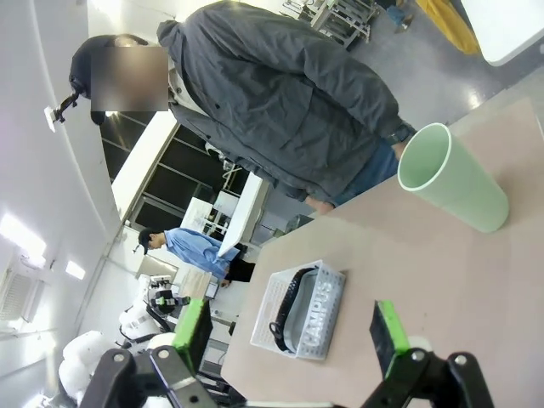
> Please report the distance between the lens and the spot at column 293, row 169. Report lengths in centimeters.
Approximately 83.6 centimeters.
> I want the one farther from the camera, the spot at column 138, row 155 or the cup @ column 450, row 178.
Farther: the spot at column 138, row 155
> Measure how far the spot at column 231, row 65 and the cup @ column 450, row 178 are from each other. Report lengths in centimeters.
Estimated: 54.3 centimeters.
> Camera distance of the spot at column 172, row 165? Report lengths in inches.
Roughly 207.3 inches.
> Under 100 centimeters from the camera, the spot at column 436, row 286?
Yes.
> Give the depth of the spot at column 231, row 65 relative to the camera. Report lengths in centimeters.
Roughly 65.1 centimeters.
